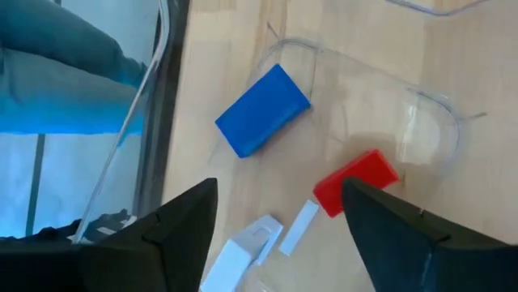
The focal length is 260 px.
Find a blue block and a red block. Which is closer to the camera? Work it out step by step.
Blue block: pixel (262, 109), depth ~ 18.2 cm
Red block: pixel (370, 168), depth ~ 14.8 cm
Comparison: 14.8 < 18.2
Answer: red block
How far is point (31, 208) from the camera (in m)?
1.396
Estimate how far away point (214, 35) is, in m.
0.220
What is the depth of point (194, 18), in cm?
22.8
